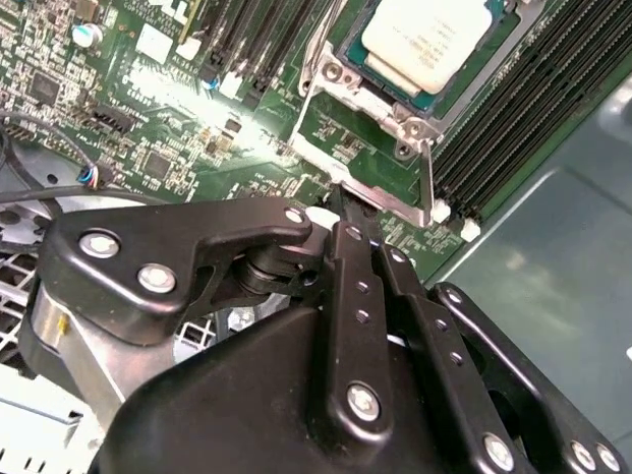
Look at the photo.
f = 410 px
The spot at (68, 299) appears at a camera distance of 7 centimetres.
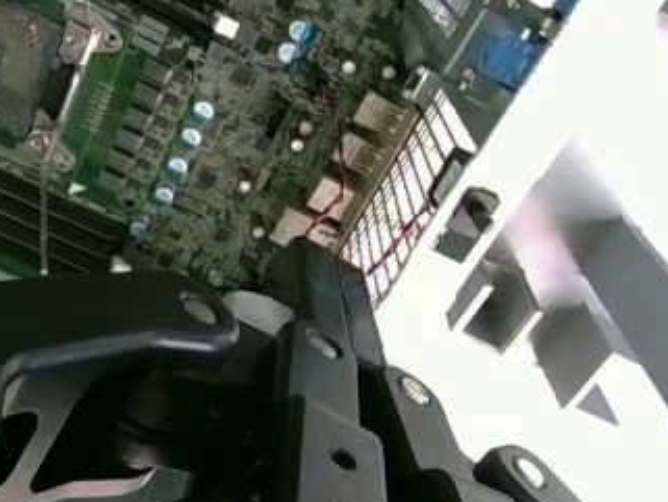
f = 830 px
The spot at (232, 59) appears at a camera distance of 34 centimetres.
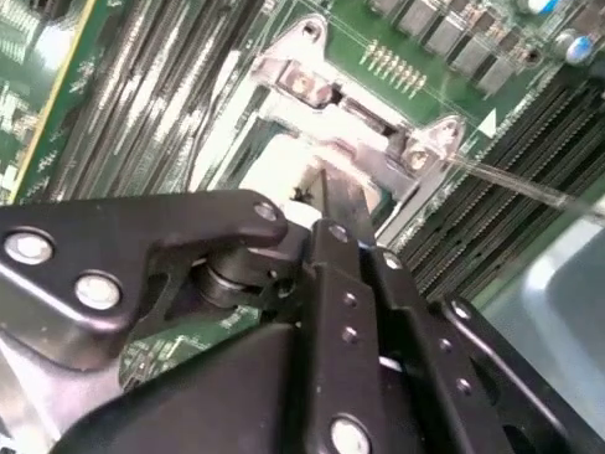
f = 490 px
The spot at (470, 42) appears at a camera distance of 14 centimetres.
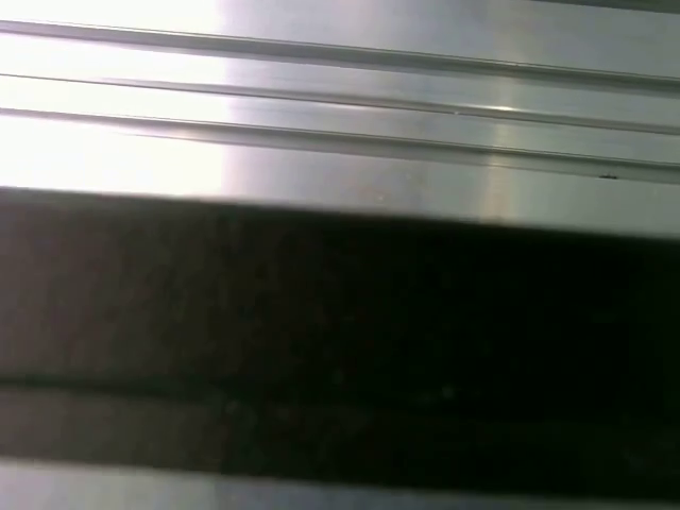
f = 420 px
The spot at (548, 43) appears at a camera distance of 19 centimetres.
